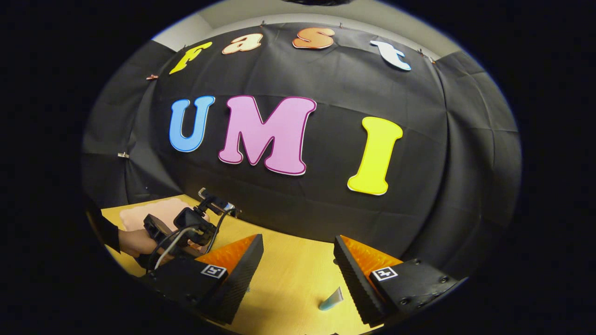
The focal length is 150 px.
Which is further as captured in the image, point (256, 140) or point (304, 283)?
point (256, 140)

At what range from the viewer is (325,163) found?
0.49m

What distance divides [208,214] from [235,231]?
20.9 cm

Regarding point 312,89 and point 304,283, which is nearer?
point 304,283

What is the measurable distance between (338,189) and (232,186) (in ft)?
1.42

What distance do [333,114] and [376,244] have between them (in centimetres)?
64.4

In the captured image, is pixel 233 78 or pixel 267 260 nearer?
pixel 267 260

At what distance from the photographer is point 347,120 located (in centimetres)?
45.3

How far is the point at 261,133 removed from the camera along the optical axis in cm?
49.5

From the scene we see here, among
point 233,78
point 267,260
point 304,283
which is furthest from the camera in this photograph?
point 233,78

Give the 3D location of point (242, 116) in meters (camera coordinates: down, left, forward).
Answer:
(-0.233, 0.208, 0.491)

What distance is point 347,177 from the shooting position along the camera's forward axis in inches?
19.22

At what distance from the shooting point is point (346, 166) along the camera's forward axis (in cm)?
48.0

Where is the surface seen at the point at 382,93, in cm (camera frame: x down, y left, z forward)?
(-33.8, -32.0, 42.5)

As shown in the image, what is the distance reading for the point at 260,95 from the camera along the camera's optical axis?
473 mm

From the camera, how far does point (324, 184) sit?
506 millimetres

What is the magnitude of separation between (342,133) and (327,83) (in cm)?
22.8

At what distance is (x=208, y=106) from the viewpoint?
19.71 inches

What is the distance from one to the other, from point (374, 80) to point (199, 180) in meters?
0.94

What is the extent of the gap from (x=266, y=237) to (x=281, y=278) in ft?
0.82

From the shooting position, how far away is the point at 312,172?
1.653ft

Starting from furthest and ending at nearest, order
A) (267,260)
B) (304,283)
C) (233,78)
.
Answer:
(233,78) → (267,260) → (304,283)

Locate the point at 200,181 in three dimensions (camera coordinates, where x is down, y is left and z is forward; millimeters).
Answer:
(57, 491, 630)
